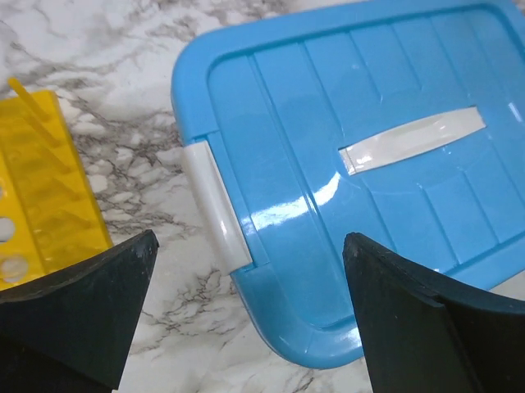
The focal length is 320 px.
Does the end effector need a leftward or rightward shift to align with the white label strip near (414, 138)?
right
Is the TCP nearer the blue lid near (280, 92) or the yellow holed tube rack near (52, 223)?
the blue lid
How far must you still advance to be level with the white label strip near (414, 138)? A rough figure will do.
11 cm
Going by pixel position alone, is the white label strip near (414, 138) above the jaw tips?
yes
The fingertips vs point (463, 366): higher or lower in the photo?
higher
